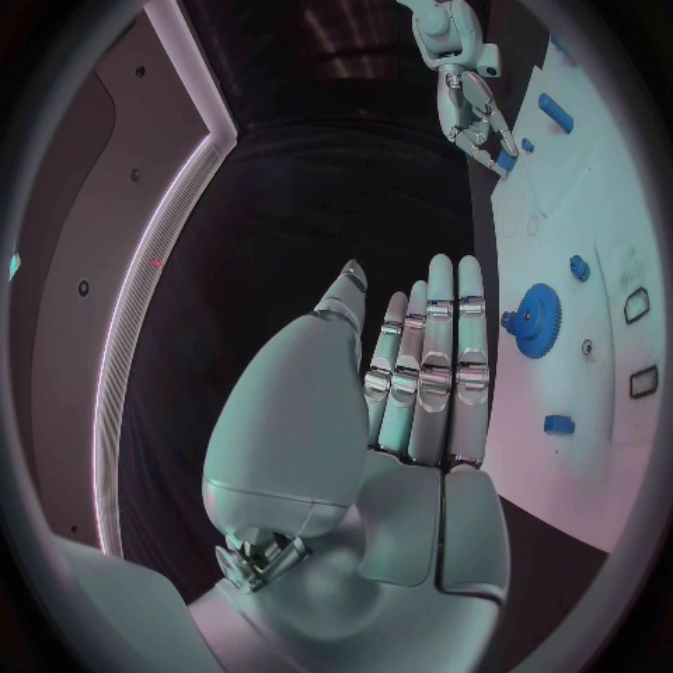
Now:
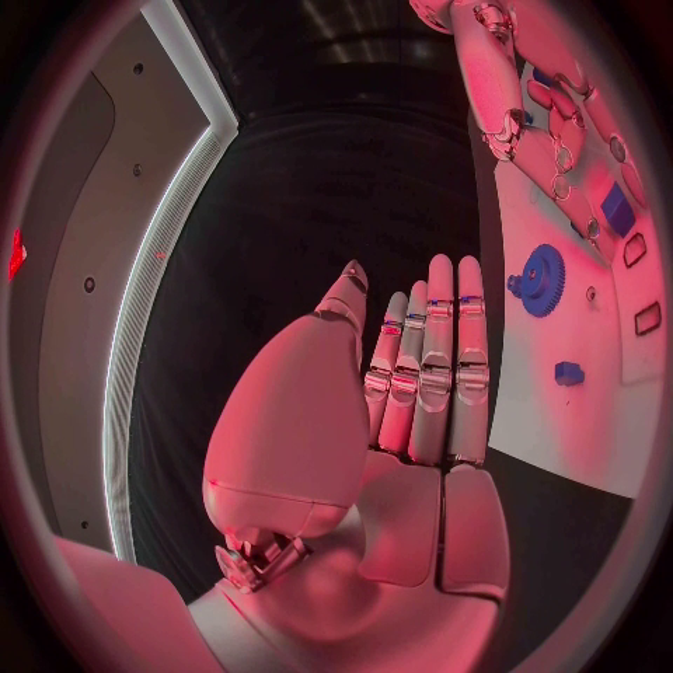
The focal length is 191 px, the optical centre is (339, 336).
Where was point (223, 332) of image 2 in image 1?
[216, 346]
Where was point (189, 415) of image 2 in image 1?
[180, 427]
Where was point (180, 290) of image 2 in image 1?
[174, 299]
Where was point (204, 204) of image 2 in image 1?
[200, 212]
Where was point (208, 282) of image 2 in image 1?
[202, 293]
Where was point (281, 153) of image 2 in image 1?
[278, 166]
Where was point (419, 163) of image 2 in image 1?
[416, 182]
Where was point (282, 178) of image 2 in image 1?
[279, 192]
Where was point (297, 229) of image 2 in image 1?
[292, 245]
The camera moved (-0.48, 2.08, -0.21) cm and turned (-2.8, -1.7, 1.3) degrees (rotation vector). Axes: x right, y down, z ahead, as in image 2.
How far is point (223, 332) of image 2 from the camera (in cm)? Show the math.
In image 1: (216, 346)
Lens distortion: too large to triangulate
Estimated depth: about 65.2 cm
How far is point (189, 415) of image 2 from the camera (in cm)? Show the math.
In image 1: (180, 427)
Lens distortion: too large to triangulate
Estimated depth: about 63.2 cm
